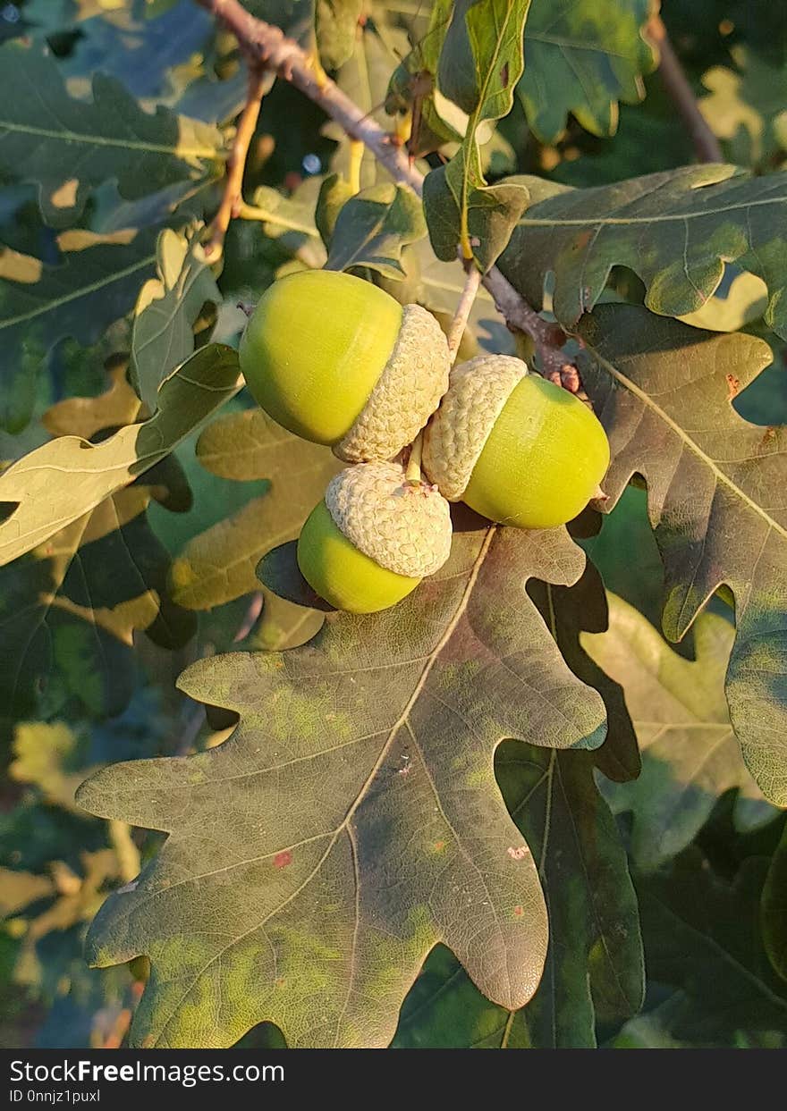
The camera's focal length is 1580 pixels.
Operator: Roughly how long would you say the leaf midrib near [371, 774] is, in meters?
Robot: 0.086 m
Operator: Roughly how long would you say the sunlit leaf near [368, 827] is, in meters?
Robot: 0.088 m
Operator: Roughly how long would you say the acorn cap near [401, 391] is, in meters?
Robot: 0.021 m
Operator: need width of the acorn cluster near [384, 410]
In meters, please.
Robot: 0.048 m
